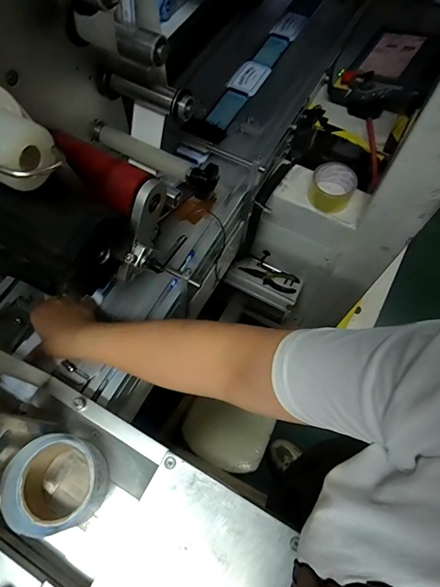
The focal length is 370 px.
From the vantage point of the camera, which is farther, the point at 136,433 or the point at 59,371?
the point at 59,371

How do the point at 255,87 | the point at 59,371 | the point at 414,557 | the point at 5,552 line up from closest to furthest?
1. the point at 414,557
2. the point at 5,552
3. the point at 59,371
4. the point at 255,87

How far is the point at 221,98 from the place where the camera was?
0.75 m

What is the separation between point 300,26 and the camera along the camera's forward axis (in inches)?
32.77

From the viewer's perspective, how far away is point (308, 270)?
951mm

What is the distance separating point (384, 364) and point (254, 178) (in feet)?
1.51

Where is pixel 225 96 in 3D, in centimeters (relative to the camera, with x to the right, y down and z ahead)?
(1.1, -40.0, 75.4)

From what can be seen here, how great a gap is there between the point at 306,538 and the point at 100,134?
1.716 feet

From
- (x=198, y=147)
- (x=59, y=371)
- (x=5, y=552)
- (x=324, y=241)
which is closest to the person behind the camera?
(x=5, y=552)

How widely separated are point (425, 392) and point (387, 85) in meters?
0.72

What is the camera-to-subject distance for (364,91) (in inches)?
28.07

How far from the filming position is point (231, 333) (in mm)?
364

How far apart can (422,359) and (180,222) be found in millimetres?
457

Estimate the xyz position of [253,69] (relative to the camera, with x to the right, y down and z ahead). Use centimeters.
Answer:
(6.9, -46.2, 76.8)

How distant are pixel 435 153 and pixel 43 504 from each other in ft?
2.26

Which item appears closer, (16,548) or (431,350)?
(431,350)

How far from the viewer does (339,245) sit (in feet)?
2.66

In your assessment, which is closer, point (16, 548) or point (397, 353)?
point (397, 353)

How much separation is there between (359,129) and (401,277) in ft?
3.61

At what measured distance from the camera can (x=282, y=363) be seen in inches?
12.06

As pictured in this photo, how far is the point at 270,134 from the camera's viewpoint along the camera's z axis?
0.72 meters

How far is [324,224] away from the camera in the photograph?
2.555ft

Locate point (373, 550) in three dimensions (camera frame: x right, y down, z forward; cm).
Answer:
(9.6, 16.1, 23.3)
